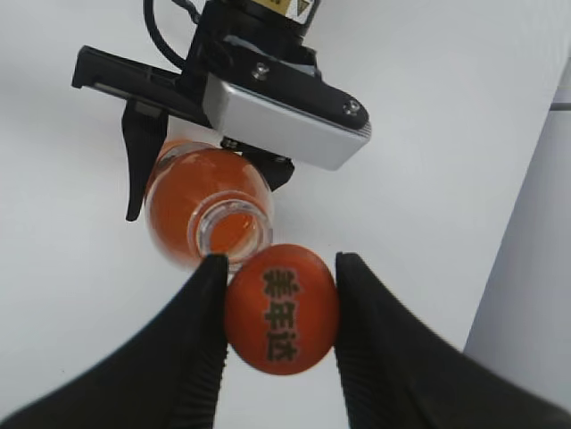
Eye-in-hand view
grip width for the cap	3 cm.
